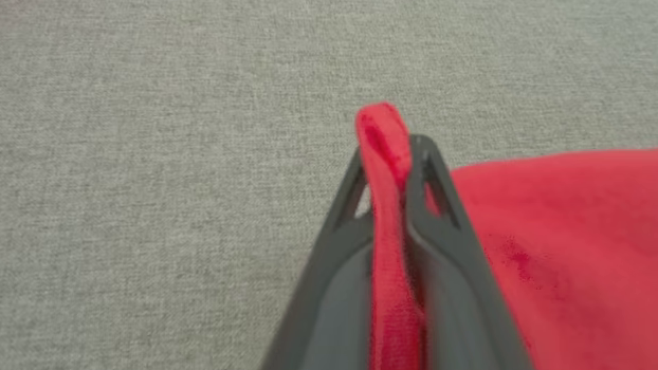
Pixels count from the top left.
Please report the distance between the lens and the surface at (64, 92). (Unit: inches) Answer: It's about 7.7 inches away.
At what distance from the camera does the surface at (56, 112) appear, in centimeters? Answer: Depth: 19.0 centimeters.
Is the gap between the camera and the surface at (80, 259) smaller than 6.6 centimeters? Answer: No
